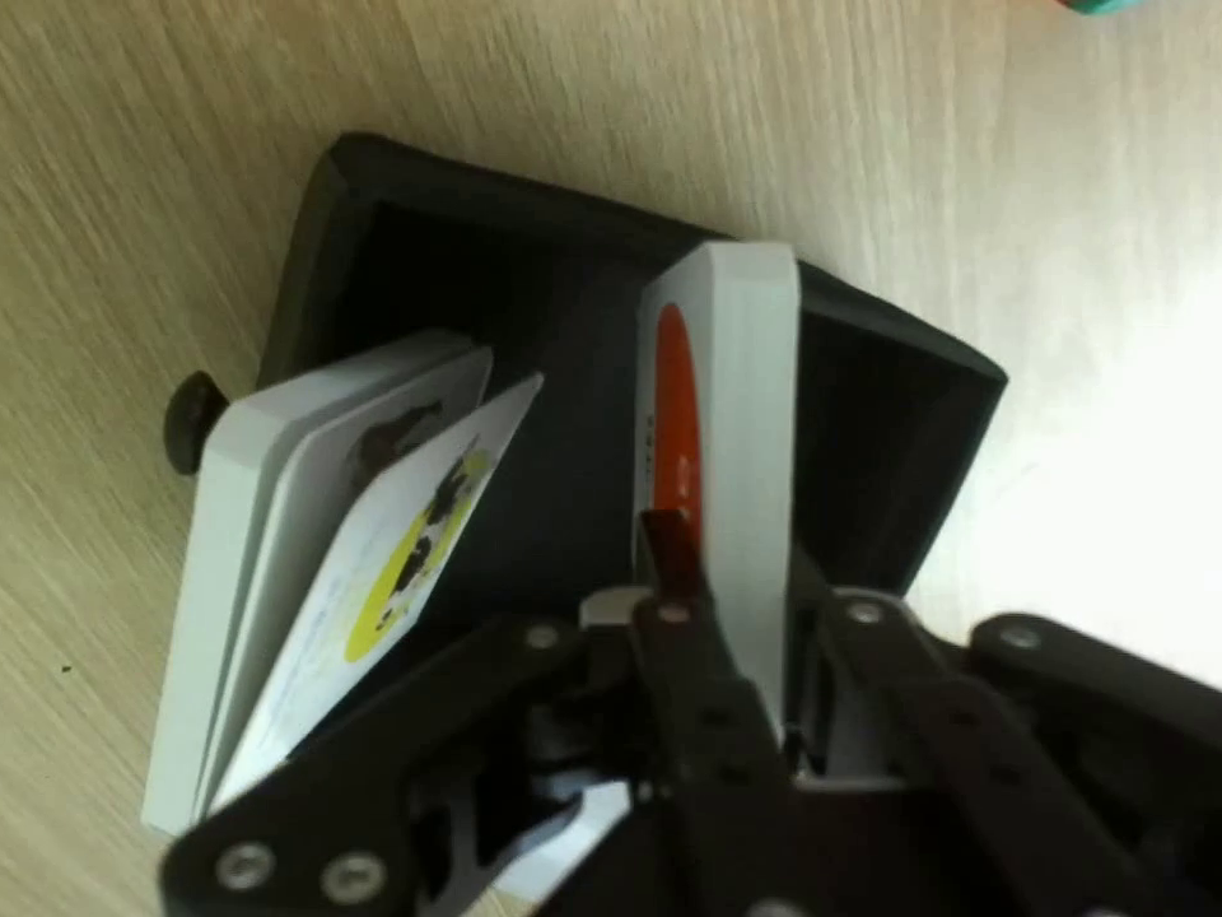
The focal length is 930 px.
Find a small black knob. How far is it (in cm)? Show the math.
Pixel: (199, 403)
Edges: (170, 463), (210, 377)
Apparent span = √((210 - 170)² + (463 - 377)²) = 95 px
Physical span ≈ 2.5 cm
Depth = focal length · physical span / apparent span = 930 · 2.5 / 95 = 24.5 cm
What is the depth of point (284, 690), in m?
0.174
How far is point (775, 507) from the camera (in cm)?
13.8
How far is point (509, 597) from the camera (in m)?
0.303
